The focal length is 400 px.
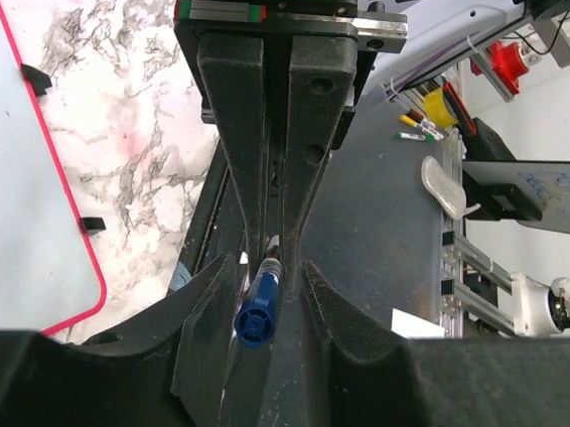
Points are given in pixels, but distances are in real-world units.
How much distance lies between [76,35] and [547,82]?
2.909 meters

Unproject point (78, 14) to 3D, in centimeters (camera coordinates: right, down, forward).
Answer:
(-23.4, -22.5, 44.2)

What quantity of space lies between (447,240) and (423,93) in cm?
36.6

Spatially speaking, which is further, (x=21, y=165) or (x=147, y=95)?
(x=147, y=95)

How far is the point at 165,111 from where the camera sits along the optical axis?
1.589 ft

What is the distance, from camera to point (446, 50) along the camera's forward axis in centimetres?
72.1

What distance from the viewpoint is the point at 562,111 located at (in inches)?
94.63

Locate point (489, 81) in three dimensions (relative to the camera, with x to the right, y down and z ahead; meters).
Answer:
(0.687, -0.443, 1.327)

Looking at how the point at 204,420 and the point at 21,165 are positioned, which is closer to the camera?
the point at 204,420

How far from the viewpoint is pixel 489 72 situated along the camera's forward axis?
4.269ft

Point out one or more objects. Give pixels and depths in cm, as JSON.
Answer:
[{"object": "blue-ended pen", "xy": [257, 311], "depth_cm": 11.8}]

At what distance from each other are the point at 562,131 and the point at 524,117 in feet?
0.899

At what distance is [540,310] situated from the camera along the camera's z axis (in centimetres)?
85.1

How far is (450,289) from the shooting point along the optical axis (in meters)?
0.779

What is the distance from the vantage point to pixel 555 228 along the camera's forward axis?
1094 mm

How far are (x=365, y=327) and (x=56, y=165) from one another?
14.47 inches

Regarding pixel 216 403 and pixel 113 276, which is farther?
pixel 113 276

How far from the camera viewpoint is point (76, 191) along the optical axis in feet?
1.288
